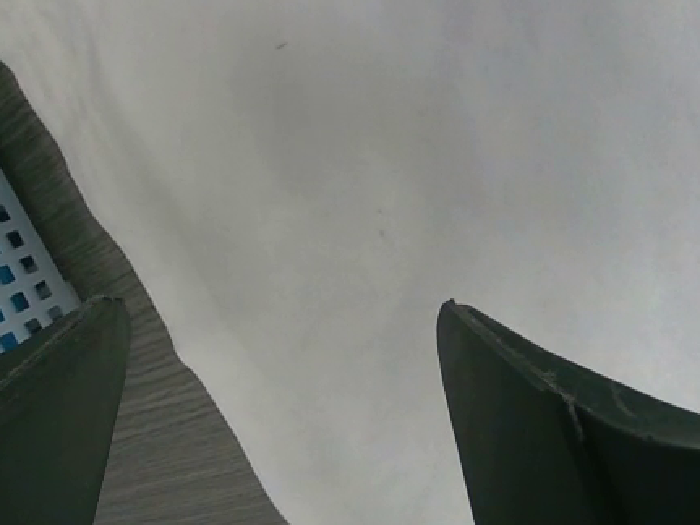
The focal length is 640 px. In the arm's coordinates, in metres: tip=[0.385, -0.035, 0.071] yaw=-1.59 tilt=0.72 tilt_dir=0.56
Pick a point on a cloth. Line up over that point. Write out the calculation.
Cloth: at (457, 88)
Where the gripper would land: (362, 248)
Error right in the picture: about 0.026 m
Error up in the picture: about 0.050 m
Picture right, in the arm's axes = (cos(yaw), sin(yaw)) = (cos(-1.59), sin(-1.59)) = (-0.019, -1.000)
Picture up, in the arm's axes = (-sin(yaw), cos(yaw)) = (1.000, -0.019)
Move = error right * picture right + error up * picture up = 0.026 * (-0.019, -1.000) + 0.050 * (1.000, -0.019) = (0.050, -0.027) m
Goal = tip + move = (0.385, -0.035) + (0.050, -0.027) = (0.435, -0.062) m
Length of the move = sqrt(0.050^2 + (-0.027)^2) = 0.057 m
Lined up before the move (within 0.02 m)? 0.057 >= 0.02, so no
